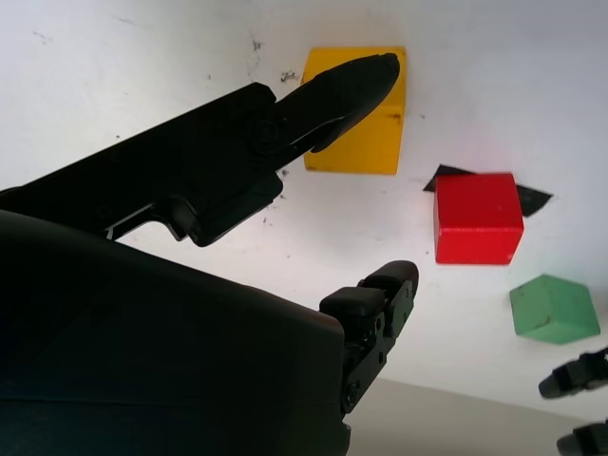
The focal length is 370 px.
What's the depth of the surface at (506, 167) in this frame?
approx. 247mm

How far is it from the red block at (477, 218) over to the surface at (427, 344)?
approx. 350mm

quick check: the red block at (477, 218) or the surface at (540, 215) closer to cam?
the red block at (477, 218)

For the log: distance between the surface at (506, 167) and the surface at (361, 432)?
approx. 820mm

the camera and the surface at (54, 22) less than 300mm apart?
yes

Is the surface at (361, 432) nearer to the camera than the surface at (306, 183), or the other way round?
the surface at (306, 183)

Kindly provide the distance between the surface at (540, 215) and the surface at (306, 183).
approx. 178mm

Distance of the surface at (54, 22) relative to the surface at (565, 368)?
approx. 479mm

